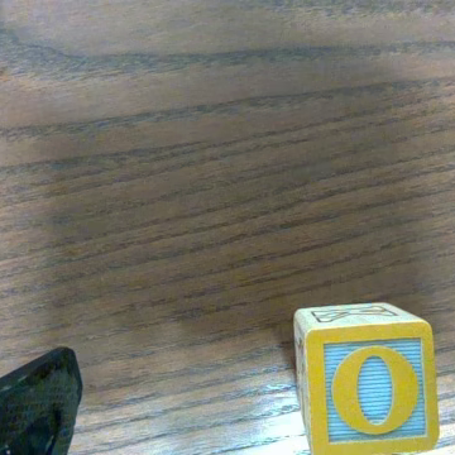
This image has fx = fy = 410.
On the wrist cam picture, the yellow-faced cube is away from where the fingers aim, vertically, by 9 millimetres up.
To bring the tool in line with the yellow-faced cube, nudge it right.
